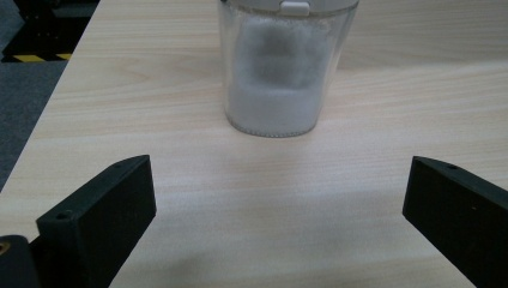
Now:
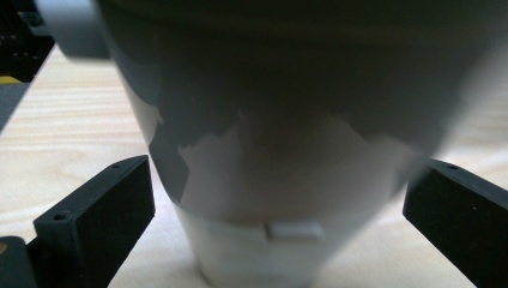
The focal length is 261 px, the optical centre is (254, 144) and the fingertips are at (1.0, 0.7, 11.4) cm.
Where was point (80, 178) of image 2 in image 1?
[140, 73]
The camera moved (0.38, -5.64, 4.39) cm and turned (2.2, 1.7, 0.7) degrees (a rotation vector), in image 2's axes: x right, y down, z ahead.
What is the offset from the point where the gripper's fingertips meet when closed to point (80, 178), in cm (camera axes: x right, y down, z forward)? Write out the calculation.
Match in image 1: (140, 73)
Lens distortion: small
With the camera's turn undone = (140, 73) rotated by (-2.2, -1.7, -0.7) degrees = (131, 84)
Shift in y = 84 - 178 = -94 px
Pixels from centre = 84 - 144 = -60 px
Depth = (focal length * move down - pixels from centre * move ahead) / shift = (261 * (-5.64) - (-60) * 4.39) / (-94) = (-1472.04 - (-263.4)) / (-94) = -1208.64 / (-94) = 12.9 cm
Right of the camera = (x - centre x) * depth / focal length = (80 - 254) * 12.9 / 261 = -8.6 cm
Down from the camera = (y - centre y) * depth / focal length = (178 - 144) * 12.9 / 261 = 1.7 cm
Offset = (right, down, depth) - fingertips = (-8.6, 1.7, 12.9) - (1.0, 0.7, 11.4) = (-9.6, 1.0, 1.5) cm
Between the fingers? no
